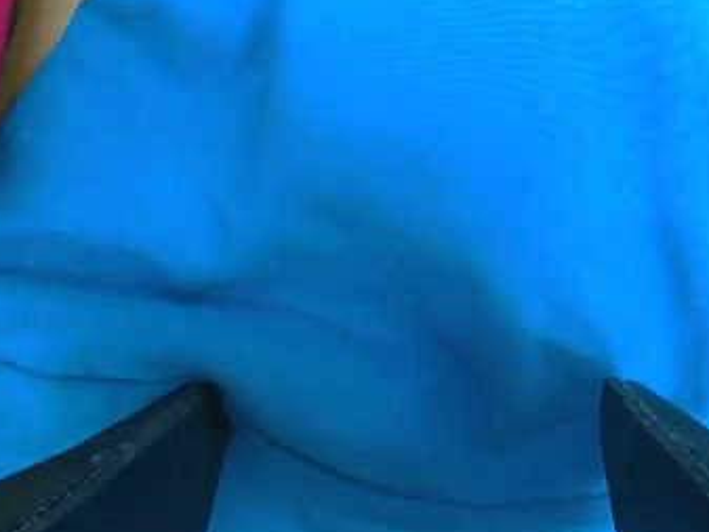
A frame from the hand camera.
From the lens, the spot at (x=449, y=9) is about 5.4 inches away.
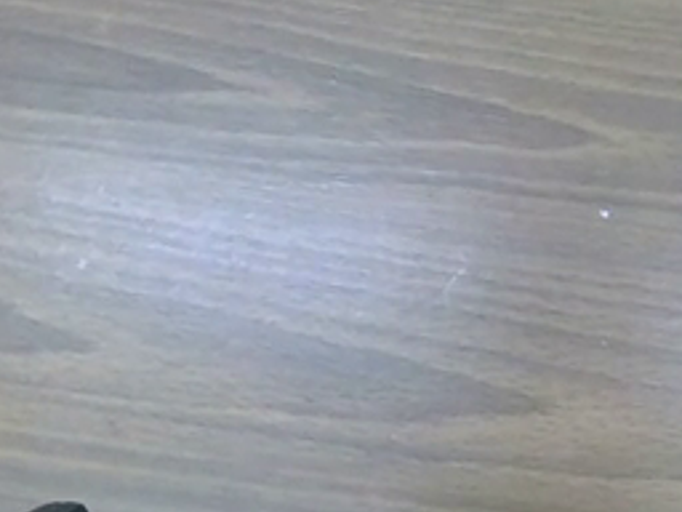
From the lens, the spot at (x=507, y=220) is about 11.2 inches away.
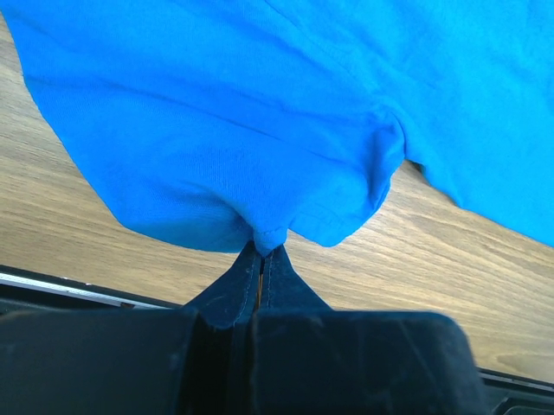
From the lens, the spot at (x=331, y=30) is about 6.2 inches away.
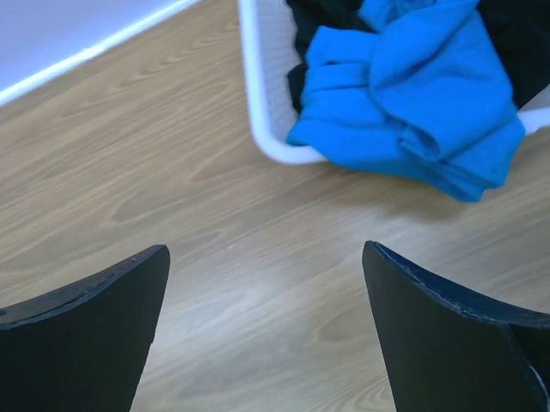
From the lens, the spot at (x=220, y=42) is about 16.9 inches away.
